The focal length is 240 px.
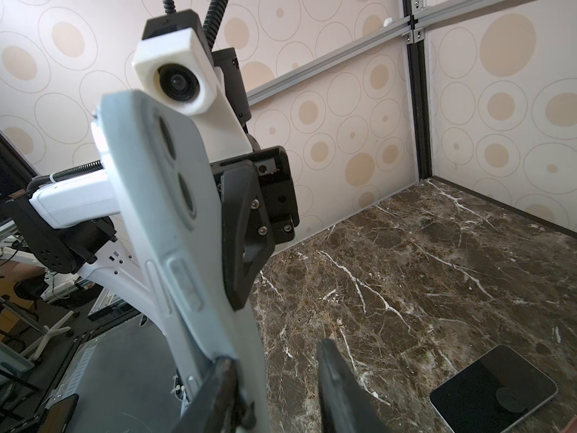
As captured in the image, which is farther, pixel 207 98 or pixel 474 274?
pixel 474 274

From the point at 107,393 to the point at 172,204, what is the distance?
763mm

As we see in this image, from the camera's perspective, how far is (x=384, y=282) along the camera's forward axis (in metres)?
0.554

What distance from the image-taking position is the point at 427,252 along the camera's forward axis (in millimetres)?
579

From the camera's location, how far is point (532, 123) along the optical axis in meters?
0.515

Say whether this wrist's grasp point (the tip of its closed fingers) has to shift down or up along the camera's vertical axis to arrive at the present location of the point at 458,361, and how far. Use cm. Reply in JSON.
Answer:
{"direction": "down", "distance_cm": 16.6}

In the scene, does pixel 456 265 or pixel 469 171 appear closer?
pixel 456 265

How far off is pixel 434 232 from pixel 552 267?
0.202 metres

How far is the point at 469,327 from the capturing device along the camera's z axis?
43.1 centimetres

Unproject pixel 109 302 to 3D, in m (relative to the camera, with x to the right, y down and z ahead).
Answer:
(-0.698, 0.310, 0.911)

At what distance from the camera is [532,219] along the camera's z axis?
1.820 ft

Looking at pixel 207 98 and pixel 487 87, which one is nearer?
pixel 207 98

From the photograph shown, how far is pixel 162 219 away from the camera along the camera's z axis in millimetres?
67

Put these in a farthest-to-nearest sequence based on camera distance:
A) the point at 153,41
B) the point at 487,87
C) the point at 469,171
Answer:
the point at 469,171 → the point at 487,87 → the point at 153,41

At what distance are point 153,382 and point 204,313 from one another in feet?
2.133

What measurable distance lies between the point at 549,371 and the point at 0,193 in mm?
1205

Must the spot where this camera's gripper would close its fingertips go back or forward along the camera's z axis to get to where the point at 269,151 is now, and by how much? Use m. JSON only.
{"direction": "forward", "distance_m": 0.085}

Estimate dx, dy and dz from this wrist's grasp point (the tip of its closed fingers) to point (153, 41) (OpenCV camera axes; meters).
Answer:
(-0.061, -0.130, 0.020)

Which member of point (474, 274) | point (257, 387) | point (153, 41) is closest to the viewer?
point (257, 387)

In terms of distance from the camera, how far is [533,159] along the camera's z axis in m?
0.541

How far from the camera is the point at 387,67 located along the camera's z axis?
2.259 feet

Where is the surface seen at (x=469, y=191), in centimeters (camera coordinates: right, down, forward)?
(50.8, -6.8, 70.5)

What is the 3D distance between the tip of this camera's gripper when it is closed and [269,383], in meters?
0.451

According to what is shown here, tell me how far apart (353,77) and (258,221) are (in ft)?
2.147

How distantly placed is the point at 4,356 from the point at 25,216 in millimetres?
2494

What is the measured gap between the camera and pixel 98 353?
27.07 inches

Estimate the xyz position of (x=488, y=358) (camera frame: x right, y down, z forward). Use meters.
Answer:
(0.301, 0.201, 0.381)
